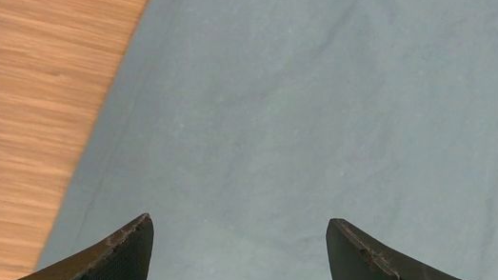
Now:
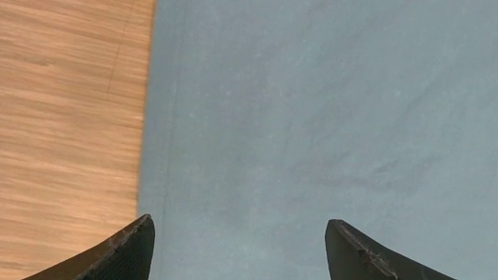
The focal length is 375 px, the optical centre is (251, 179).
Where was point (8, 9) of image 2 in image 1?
[23, 22]
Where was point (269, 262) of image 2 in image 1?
[269, 267]
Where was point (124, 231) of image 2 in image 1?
on the gripper
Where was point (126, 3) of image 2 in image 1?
[134, 18]
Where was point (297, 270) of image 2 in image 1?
[296, 274]
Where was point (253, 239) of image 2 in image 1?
[253, 244]
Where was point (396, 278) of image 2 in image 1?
on the gripper
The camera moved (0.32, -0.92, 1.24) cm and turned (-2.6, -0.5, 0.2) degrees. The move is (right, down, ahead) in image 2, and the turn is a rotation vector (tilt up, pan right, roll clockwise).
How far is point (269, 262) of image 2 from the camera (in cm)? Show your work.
Same point in image 1: (269, 267)
Lens distortion: small
With the camera's turn undone = (269, 267) rotated by (2.6, 0.5, -0.2) degrees = (272, 249)
Parallax in y = 249 - 262 = -13 px
Pixels from centre = 249 - 179 = 70 px
Depth = (focal length × move down - pixels from centre × move ahead) / parallax = (375 × (-0.92) - 70 × 1.24) / (-13) = (-345 - 86.8) / (-13) = -431.8 / (-13) = 33.2 cm
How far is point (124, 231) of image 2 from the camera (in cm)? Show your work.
Same point in image 1: it moves with the camera, so can't triangulate
Estimated depth ≈ 12.7 cm
